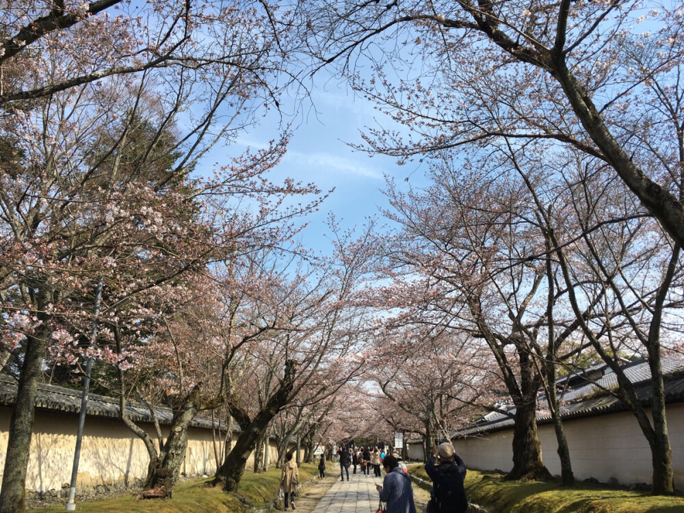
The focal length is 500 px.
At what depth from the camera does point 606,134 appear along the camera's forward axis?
16.7ft

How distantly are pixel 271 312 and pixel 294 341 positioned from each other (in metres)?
1.77

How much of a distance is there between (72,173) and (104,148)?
1.75m

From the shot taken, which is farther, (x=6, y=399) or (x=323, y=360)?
(x=323, y=360)

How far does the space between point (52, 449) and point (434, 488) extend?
29.4ft

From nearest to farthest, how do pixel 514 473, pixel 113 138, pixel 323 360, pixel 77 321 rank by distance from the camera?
pixel 77 321
pixel 113 138
pixel 514 473
pixel 323 360

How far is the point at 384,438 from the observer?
55.9m

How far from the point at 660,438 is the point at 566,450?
3.34 metres

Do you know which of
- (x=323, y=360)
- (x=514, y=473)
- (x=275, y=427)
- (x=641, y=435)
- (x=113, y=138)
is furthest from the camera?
(x=275, y=427)

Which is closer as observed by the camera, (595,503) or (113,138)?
(595,503)

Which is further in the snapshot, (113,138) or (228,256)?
(113,138)

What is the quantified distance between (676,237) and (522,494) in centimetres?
883

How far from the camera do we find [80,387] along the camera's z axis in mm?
20109

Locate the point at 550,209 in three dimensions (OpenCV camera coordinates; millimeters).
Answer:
(4111, -922, 9914)

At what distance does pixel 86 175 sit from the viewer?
8.06 metres

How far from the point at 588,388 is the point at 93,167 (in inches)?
760

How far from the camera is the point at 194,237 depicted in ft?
24.7

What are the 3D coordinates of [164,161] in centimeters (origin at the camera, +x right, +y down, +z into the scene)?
(-365, -195, 1035)

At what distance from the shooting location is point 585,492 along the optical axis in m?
10.0

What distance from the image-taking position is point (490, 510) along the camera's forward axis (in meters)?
12.2

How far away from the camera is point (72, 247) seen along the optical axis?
694cm

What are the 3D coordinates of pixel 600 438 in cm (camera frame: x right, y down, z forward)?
(722, 508, 1409)

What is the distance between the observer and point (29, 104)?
784 centimetres
